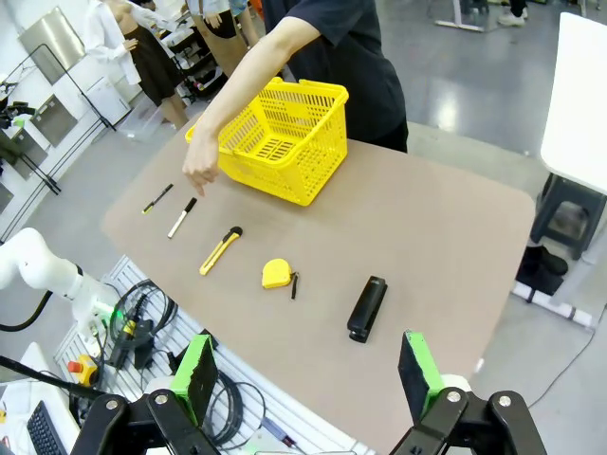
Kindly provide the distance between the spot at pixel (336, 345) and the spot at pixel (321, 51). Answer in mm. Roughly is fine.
703 mm
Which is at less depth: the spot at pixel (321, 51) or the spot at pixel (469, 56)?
The spot at pixel (321, 51), by the look of it.
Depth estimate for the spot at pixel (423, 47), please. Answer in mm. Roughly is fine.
Roughly 2655 mm from the viewpoint.
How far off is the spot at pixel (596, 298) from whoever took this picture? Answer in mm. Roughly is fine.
About 1173 mm from the camera.
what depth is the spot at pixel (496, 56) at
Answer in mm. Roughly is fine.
It's roughly 2339 mm from the lens.
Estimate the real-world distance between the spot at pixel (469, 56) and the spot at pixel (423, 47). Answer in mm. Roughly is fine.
It comes to 444 mm.
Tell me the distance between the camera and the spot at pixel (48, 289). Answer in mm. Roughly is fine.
It's roughly 761 mm from the lens.
